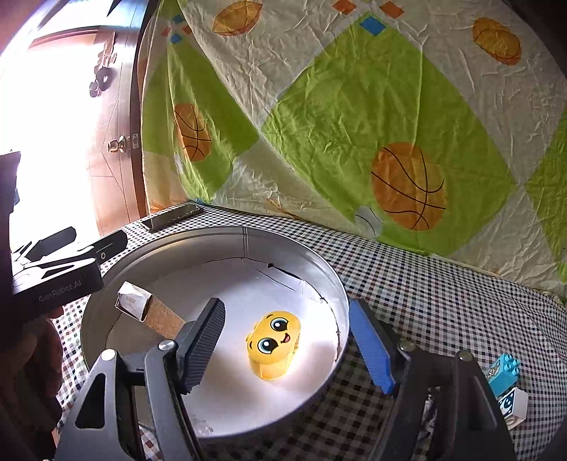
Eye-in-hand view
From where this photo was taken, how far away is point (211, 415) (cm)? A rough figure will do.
13 centimetres
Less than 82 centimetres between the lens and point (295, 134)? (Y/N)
Y
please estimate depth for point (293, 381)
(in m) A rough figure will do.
0.17 metres
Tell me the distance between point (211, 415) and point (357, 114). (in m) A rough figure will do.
0.45 metres
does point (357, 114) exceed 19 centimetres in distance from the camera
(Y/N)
Y
